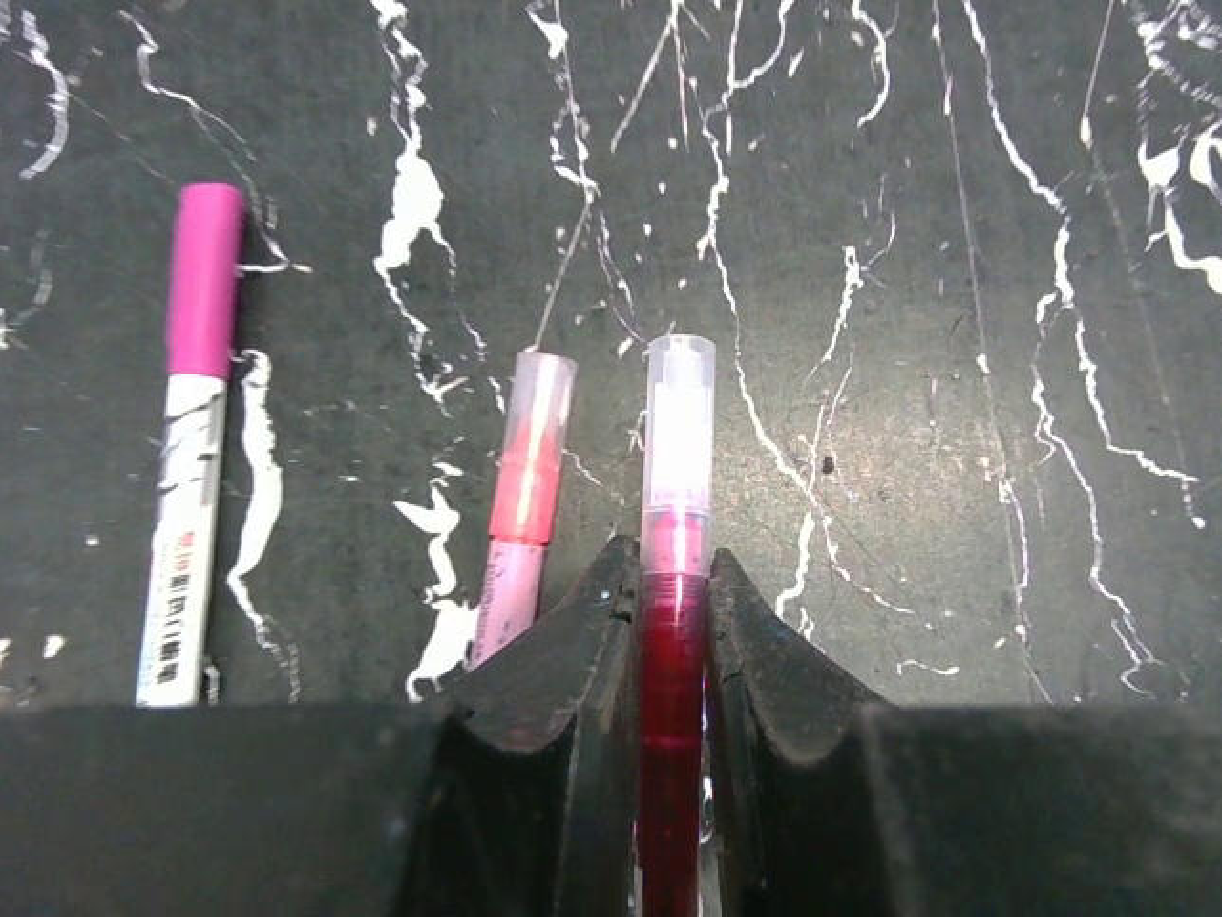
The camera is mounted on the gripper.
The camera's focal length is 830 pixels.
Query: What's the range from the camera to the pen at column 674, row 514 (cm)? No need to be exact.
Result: About 13 cm.
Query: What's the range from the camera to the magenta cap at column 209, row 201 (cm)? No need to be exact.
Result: About 17 cm.
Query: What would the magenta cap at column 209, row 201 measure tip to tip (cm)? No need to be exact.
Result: About 4 cm.
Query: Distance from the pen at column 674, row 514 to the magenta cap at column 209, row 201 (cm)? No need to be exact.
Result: About 13 cm.
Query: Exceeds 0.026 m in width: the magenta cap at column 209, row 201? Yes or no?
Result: No.
